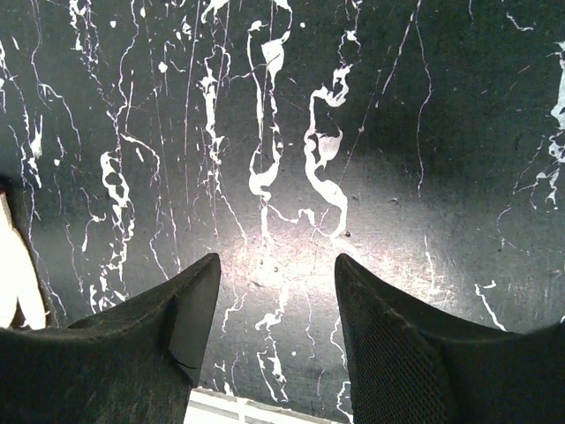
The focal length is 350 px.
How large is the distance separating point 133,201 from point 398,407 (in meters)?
0.249

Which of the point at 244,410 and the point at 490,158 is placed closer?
the point at 490,158

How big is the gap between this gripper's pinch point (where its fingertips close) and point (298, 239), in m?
0.078

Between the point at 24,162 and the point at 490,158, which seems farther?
the point at 24,162

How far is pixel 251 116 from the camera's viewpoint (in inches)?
8.51

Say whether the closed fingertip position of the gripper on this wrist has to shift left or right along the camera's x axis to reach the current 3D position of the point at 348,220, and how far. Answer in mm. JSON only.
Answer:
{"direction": "right", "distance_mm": 42}

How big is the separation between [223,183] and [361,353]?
16.2 centimetres

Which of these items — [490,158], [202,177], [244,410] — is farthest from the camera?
[244,410]

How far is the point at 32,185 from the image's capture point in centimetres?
30.8

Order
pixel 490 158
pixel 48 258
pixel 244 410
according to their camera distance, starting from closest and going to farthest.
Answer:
pixel 490 158 < pixel 244 410 < pixel 48 258

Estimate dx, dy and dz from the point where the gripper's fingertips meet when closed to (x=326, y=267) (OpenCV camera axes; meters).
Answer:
(0.030, 0.014, 0.075)

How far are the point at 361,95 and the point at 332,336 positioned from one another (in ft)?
0.509

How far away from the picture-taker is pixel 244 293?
0.831ft

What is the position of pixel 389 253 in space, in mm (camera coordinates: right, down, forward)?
(64, 23, 207)

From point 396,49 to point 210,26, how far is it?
112mm

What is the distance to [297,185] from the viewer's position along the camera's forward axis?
0.217m

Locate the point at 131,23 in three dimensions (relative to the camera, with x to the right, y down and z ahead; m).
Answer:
(-0.101, -0.129, 0.230)

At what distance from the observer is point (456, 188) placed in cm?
18.4

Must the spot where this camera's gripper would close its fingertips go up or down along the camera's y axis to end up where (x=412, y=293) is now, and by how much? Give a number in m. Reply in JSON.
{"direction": "down", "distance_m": 0.027}

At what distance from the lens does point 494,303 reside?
0.630ft

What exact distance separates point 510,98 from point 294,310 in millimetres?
177

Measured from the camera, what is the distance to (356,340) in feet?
0.348

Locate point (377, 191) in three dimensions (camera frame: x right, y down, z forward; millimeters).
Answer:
(54, -14, 200)

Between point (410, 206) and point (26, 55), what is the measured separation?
1.017 ft

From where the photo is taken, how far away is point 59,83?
0.873 feet

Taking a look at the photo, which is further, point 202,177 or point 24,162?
point 24,162

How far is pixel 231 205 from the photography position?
0.238 meters
